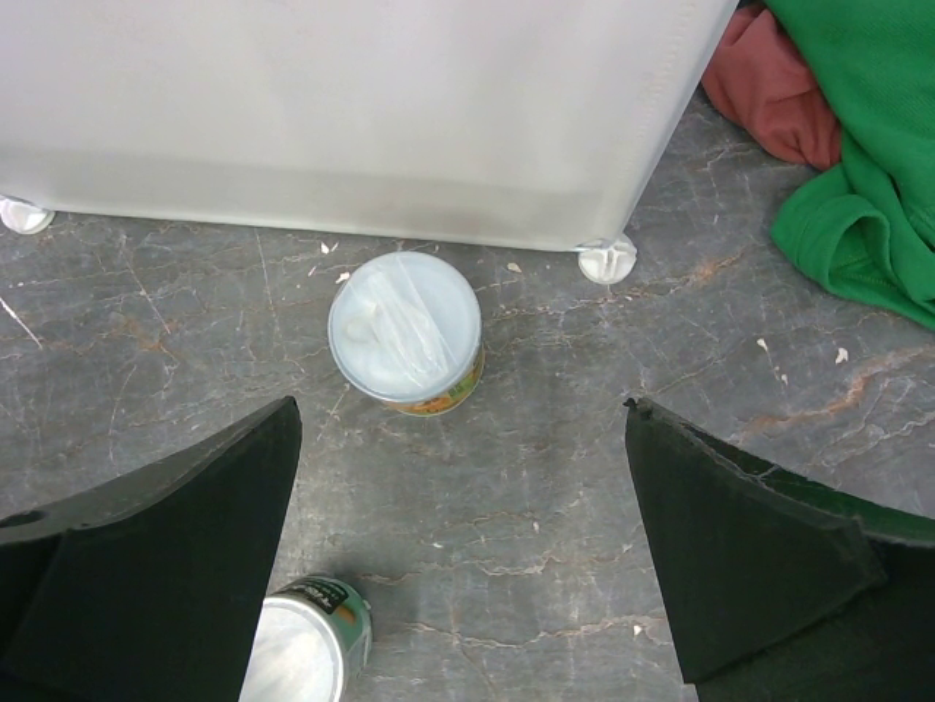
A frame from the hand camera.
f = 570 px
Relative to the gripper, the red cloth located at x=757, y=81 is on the right.
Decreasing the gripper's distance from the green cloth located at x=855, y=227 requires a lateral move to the right.
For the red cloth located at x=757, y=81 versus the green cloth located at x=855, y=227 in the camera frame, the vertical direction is up.
